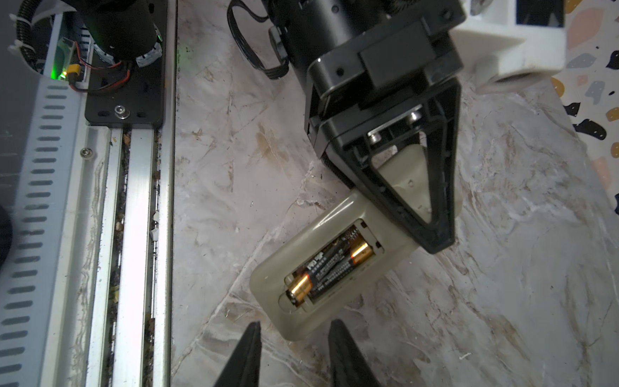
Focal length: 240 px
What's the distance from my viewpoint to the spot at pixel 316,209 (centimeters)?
The camera is 28.2 cm from the spot at pixel 316,209.
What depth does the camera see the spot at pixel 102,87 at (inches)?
That's 9.4 in.
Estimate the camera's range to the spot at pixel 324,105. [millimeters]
I'd estimate 115 mm.
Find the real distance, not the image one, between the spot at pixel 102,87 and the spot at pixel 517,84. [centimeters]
Around 35.5 cm.
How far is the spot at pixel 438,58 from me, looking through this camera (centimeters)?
Roughly 10.7 cm from the viewpoint.
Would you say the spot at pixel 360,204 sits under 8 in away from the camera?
yep
